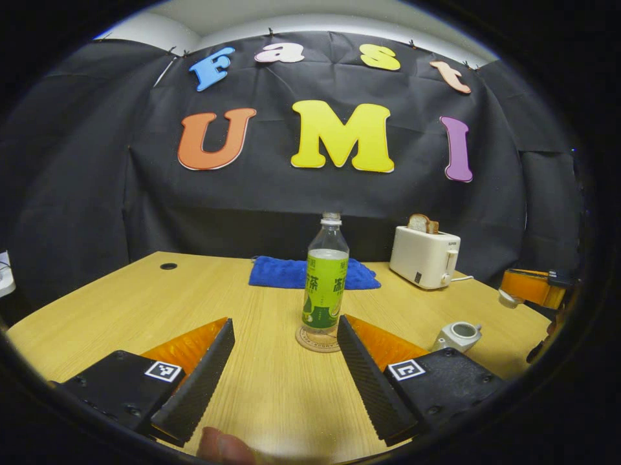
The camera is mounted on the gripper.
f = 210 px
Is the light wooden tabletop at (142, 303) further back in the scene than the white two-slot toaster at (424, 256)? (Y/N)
N
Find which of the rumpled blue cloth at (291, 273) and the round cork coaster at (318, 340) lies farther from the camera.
the rumpled blue cloth
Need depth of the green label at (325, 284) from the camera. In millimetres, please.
260 millimetres
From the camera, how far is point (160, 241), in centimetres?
59.8 centimetres
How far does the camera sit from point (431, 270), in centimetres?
44.1 centimetres
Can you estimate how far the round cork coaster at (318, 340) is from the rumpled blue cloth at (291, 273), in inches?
10.6 inches
